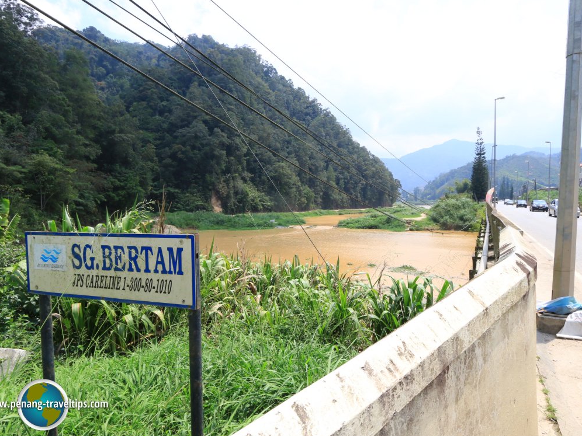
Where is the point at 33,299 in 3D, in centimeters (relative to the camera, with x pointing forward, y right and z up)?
(372, -242, -77)

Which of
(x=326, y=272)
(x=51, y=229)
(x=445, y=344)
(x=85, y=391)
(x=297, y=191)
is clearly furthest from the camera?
(x=297, y=191)

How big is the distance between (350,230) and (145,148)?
79.0ft

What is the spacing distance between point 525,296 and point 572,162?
121 inches

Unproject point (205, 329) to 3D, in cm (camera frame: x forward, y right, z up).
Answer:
(373, -81, -106)

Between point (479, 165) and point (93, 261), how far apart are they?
241ft

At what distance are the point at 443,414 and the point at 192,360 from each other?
1016 millimetres

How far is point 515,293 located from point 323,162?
254ft

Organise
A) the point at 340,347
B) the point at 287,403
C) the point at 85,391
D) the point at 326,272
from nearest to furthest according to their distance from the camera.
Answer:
1. the point at 287,403
2. the point at 85,391
3. the point at 340,347
4. the point at 326,272

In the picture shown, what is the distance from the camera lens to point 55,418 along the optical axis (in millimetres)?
1708

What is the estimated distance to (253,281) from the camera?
5232 mm

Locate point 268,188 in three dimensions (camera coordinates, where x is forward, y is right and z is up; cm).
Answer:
(6121, -351, 459)

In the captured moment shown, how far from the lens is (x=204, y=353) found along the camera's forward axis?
2.73 m

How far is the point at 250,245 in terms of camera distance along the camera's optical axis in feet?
79.2

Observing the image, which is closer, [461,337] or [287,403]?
[287,403]

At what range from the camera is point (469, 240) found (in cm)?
2438

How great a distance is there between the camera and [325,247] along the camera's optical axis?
2274 centimetres

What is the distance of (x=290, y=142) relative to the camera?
7147 centimetres

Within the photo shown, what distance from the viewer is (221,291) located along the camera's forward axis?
4466 millimetres

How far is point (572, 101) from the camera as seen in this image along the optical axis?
4583mm

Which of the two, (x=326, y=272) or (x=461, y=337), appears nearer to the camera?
(x=461, y=337)

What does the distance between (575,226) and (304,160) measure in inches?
2596

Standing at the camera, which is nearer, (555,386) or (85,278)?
(85,278)
